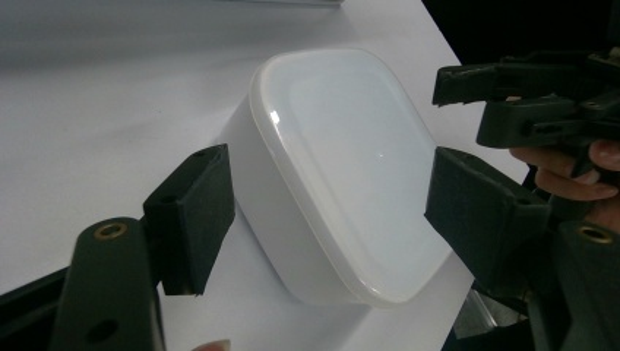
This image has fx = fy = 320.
Camera distance of the surface at column 208, row 130?
a. 19 millimeters b. 86 millimeters c. 40 millimeters d. 184 millimeters
Answer:
d
Camera distance of the surface at column 541, row 60?
a. 129 millimeters b. 212 millimeters
Answer:
b
Camera distance of the container at column 344, row 146?
a. 69 millimeters b. 149 millimeters
Answer:
b
Camera distance of the surface at column 167, row 310?
a. 86 millimeters b. 34 millimeters c. 137 millimeters d. 54 millimeters
Answer:
c
